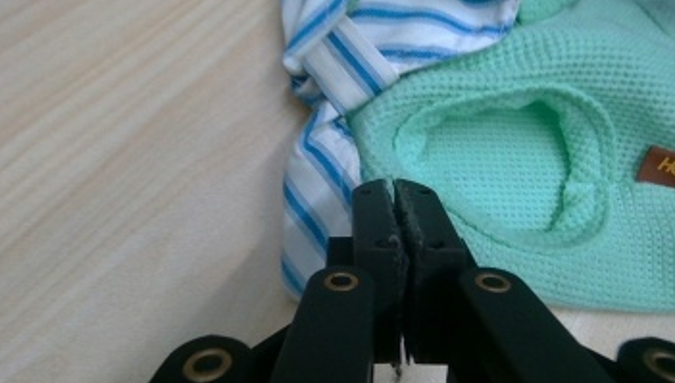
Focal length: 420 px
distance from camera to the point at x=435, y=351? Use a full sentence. The camera sees the point at x=435, y=351 at a depth of 78 mm.
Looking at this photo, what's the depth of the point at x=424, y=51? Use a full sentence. From where the picture was taken, the point at x=424, y=51 is about 129 mm away.
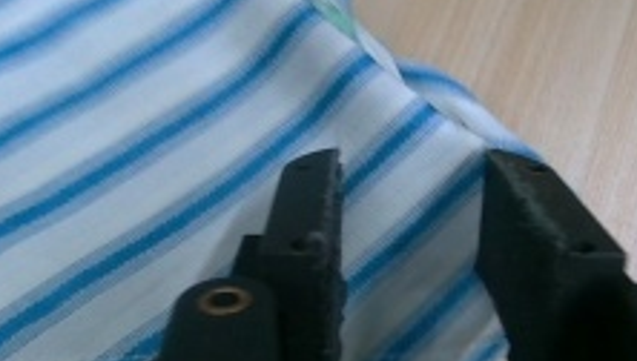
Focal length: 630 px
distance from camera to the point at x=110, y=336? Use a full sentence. The camera sees the point at x=110, y=336 at a depth of 91 mm.
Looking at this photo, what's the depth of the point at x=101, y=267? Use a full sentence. From where the picture was taken, the point at x=101, y=267 is about 93 mm away.
